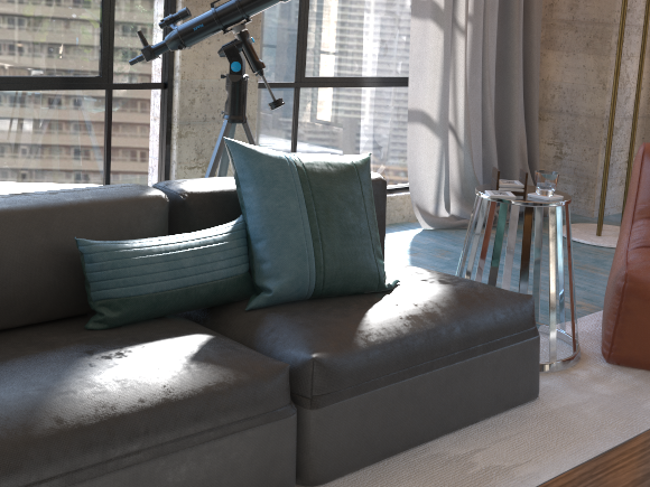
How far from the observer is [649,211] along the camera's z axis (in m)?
4.06

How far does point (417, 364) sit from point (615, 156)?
397cm

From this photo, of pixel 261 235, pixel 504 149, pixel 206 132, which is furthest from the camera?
pixel 504 149

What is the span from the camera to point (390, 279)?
313cm

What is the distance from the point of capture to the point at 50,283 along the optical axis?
8.73 feet

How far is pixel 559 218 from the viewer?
376cm

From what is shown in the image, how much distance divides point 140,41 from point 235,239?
153 cm

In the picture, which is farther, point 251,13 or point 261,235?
point 251,13

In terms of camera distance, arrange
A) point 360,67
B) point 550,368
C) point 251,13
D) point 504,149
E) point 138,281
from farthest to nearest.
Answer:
point 504,149, point 360,67, point 251,13, point 550,368, point 138,281

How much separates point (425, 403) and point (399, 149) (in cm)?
310

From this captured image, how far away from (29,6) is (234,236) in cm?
183

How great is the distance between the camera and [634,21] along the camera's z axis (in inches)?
243

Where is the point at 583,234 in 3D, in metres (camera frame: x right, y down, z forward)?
(1.51, -0.05, 5.73)

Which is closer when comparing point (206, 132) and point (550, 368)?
point (550, 368)

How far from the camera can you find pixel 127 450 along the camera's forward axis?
224cm

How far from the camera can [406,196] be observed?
584 centimetres

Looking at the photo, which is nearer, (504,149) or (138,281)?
(138,281)

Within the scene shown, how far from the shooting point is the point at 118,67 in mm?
4473

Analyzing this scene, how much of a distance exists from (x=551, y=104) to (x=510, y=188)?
9.93 feet

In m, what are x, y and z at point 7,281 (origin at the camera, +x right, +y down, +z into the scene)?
(-0.79, 0.09, 2.58)

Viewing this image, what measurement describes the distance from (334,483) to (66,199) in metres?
1.04

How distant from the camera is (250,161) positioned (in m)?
2.95

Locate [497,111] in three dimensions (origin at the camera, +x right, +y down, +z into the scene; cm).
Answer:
(104, -80, 594)
